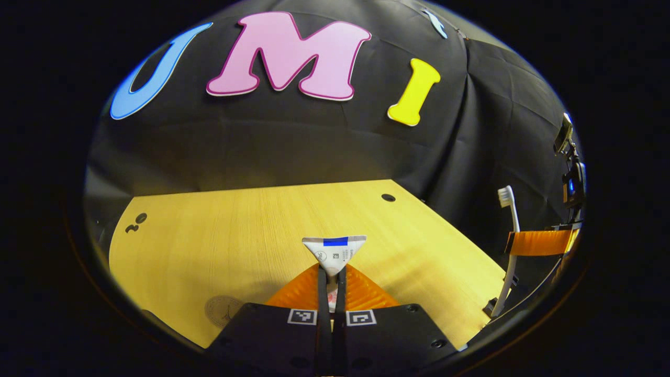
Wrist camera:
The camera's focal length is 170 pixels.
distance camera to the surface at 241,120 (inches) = 12.8
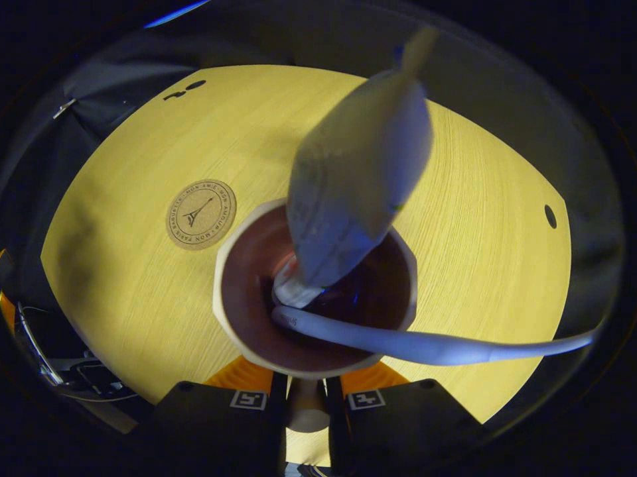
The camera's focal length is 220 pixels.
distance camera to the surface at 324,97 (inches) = 11.3
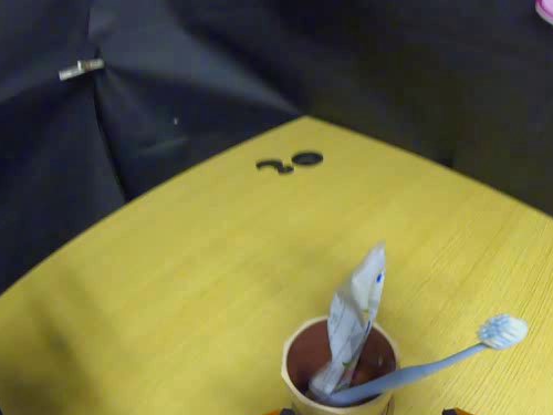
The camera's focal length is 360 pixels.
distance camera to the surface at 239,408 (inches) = 10.9
